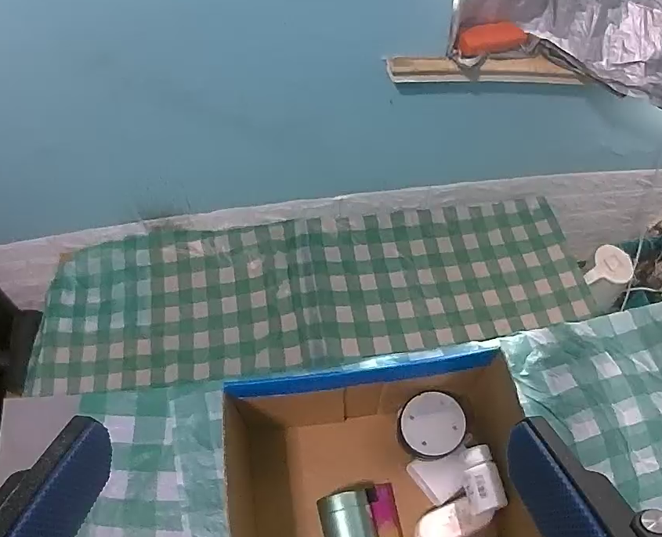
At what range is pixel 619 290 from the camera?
43.51 inches

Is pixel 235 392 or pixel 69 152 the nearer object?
pixel 235 392

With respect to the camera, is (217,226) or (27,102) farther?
(217,226)

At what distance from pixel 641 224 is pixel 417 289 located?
0.841m

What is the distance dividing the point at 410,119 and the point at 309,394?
642 millimetres

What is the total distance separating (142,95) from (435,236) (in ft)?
2.128

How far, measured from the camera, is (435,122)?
88.2cm

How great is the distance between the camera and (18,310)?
3.779ft

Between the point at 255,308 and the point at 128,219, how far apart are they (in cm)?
35.4

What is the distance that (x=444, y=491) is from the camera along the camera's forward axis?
1.246 ft

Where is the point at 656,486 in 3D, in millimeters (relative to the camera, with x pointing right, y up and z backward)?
(350, -227, -386)

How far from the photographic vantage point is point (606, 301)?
1131 millimetres

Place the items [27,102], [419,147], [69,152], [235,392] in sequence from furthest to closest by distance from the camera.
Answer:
[419,147], [69,152], [27,102], [235,392]

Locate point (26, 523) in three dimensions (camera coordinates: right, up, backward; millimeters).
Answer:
(-57, -48, -68)

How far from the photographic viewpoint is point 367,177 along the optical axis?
3.225 feet

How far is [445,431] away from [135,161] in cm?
75.9

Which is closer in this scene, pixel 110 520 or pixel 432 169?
pixel 110 520

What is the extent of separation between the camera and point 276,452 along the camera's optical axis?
1.418 ft

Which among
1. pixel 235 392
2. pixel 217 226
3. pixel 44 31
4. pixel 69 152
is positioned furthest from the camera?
pixel 217 226

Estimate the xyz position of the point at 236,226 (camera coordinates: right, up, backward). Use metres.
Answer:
(-0.204, 0.091, -1.025)

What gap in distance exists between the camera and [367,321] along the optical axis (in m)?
0.899

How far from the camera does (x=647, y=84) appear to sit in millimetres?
718

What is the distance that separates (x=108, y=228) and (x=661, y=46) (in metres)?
1.218
